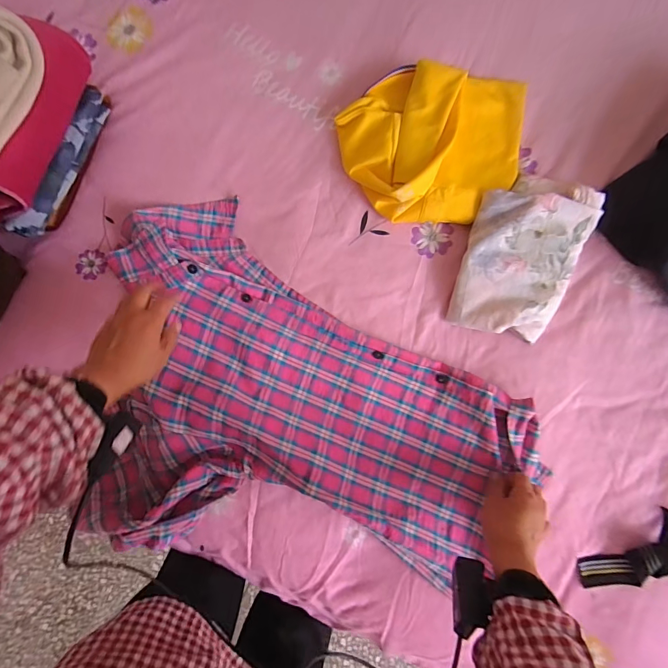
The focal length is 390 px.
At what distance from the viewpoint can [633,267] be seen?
22.12 inches

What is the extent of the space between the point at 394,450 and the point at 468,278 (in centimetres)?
26.4

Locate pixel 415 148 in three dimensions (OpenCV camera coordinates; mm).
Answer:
(111, -254, 533)

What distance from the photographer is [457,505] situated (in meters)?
0.547

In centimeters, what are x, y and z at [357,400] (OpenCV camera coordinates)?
(3.3, 9.4, 54.9)

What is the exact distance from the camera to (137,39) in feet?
1.869

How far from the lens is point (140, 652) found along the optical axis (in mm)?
452

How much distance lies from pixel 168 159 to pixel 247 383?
347 mm

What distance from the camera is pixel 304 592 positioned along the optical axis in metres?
0.563

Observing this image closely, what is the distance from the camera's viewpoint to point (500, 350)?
56.7 centimetres

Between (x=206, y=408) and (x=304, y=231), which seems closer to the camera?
(x=206, y=408)

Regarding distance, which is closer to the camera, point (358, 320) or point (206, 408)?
point (206, 408)

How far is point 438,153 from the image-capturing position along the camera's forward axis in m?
0.532

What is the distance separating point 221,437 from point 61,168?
0.422 metres

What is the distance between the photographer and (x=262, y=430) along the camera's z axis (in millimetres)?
509

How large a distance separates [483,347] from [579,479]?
0.232 metres

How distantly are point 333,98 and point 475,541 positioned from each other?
66.4cm

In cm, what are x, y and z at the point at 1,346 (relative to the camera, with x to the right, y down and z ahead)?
(-47.8, 1.8, 56.0)

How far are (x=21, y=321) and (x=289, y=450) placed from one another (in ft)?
1.430

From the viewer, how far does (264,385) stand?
0.539 m
